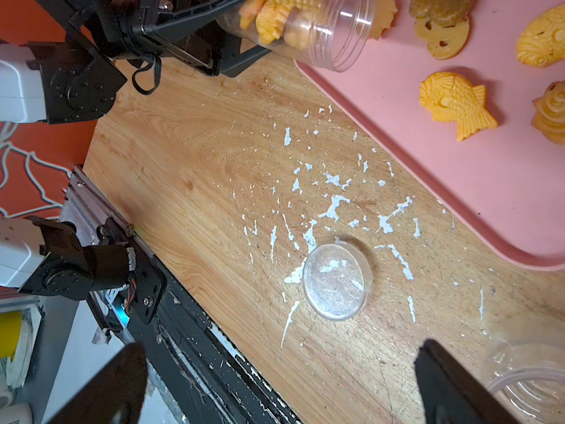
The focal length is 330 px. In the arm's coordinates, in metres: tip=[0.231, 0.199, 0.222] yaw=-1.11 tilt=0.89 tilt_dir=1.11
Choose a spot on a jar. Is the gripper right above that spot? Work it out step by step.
Jar: at (330, 19)
Spot straight below the gripper: (442, 287)
Offset right in the image ≈ -0.037 m
Offset up in the image ≈ 0.177 m
Image right, in the arm's axes = (cos(yaw), sin(yaw)) = (cos(-1.11), sin(-1.11)) = (0.445, -0.896)
Image up, in the arm's axes = (-sin(yaw), cos(yaw)) = (0.896, 0.445)
Move = offset right * image right + offset up * image up = -0.037 * (0.445, -0.896) + 0.177 * (0.896, 0.445) = (0.142, 0.112) m
Goal = tip + move = (0.231, 0.199) + (0.142, 0.112) = (0.373, 0.311) m
Distance to move = sqrt(0.142^2 + 0.112^2) = 0.181 m
Lined up (within 0.02 m)? 0.181 >= 0.02, so no
